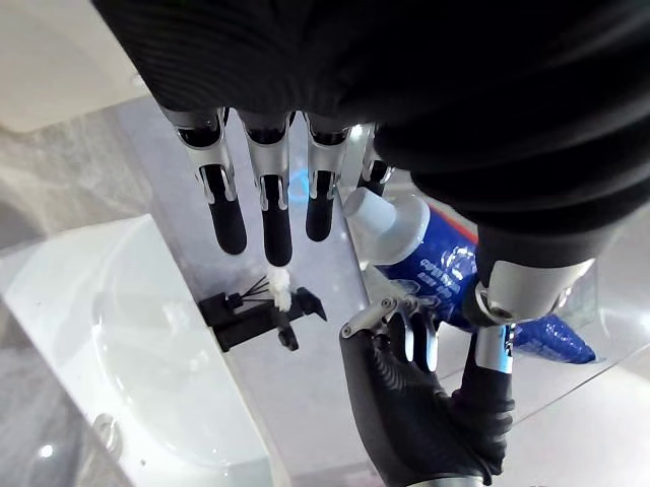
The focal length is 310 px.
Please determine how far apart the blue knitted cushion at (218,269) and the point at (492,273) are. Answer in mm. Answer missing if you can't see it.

missing

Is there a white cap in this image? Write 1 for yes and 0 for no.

1

